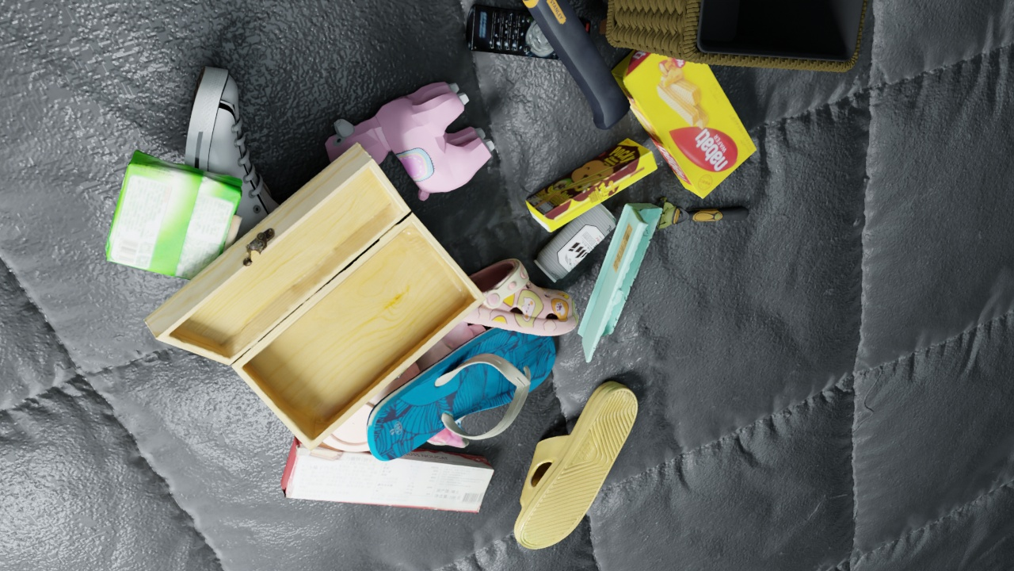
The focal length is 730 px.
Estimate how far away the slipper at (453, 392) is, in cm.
87.3
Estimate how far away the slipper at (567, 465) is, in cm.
103.9
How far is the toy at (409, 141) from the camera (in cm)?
76.1
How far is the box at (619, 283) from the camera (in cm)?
90.1
